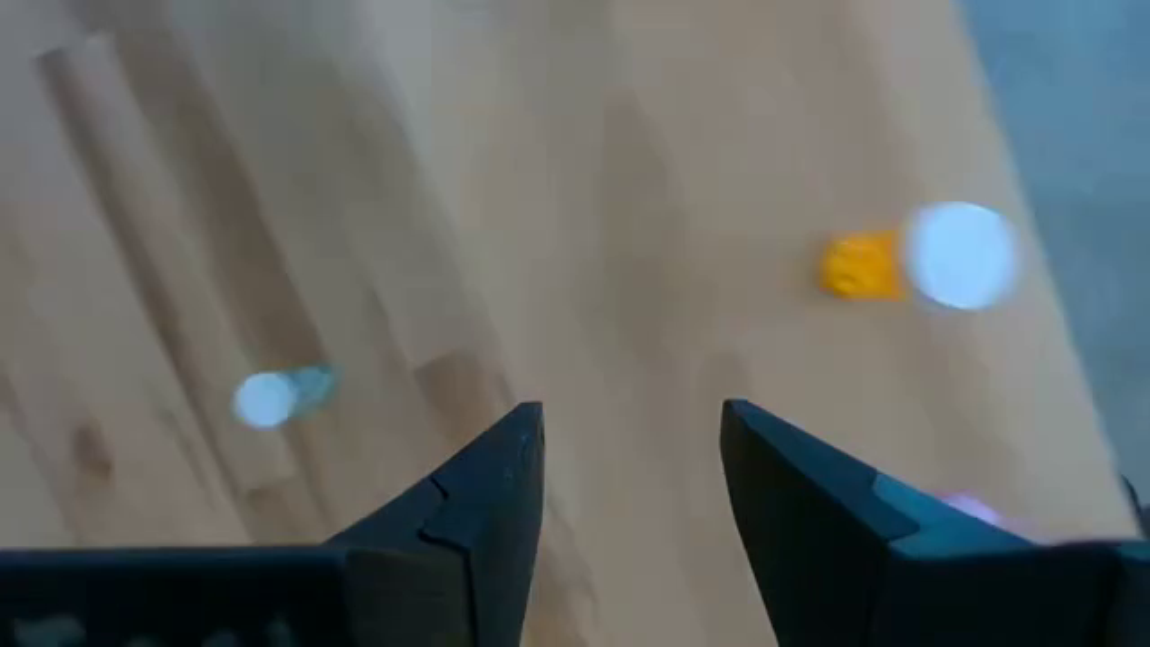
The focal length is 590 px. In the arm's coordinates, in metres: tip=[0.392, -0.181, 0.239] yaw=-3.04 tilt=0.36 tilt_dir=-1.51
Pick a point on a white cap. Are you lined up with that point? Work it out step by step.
White cap: pixel (960, 252)
Spot straight below the gripper: (612, 375)
Gap right in the image ≈ 0.083 m
Gap up in the image ≈ 0.036 m
Image right, in the arm's axes = (cos(yaw), sin(yaw)) = (cos(-3.04), sin(-3.04)) = (-0.995, -0.101)
Image up, in the arm's axes = (-sin(yaw), cos(yaw)) = (0.101, -0.995)
Move = gap right × image right + gap up × image up = 0.083 × (-0.995, -0.101) + 0.036 × (0.101, -0.995) = (-0.079, -0.044) m
New position = tip + move = (0.392, -0.181) + (-0.079, -0.044) = (0.313, -0.225) m
Distance to move = √((-0.079)² + (-0.044)²) = 0.090 m
Lined up (within 0.02 m)? 0.090 ≥ 0.02, so no
